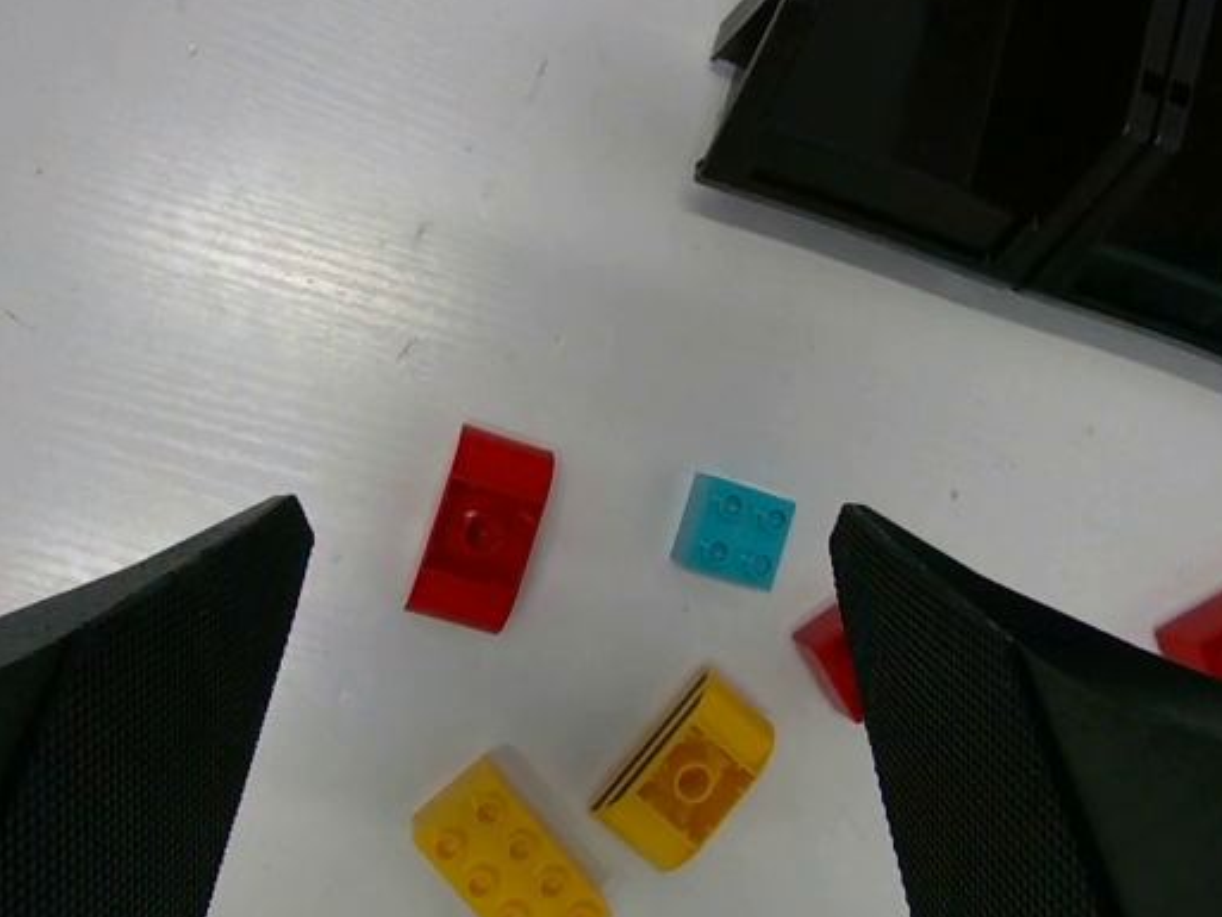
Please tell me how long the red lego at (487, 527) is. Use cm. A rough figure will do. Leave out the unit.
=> 6
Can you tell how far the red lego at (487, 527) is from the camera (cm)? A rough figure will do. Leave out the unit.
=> 29
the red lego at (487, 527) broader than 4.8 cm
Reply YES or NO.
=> NO
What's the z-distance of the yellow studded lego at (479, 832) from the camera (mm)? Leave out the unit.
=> 290
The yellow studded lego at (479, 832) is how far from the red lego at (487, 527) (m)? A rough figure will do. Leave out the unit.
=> 0.10
